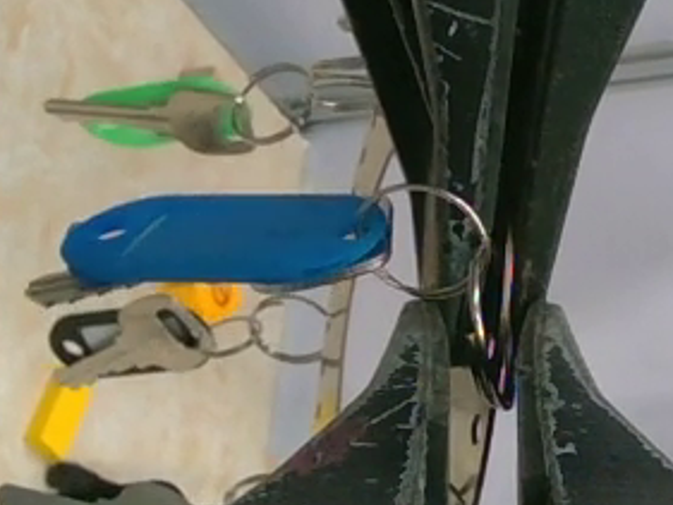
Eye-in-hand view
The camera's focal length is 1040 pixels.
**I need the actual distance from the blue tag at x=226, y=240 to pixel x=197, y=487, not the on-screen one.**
687 mm

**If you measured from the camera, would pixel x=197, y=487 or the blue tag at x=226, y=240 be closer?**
the blue tag at x=226, y=240

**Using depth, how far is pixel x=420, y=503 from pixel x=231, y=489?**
784 mm

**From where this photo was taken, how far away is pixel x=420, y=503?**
81 mm

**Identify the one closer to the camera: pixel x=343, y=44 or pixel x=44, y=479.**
pixel x=44, y=479

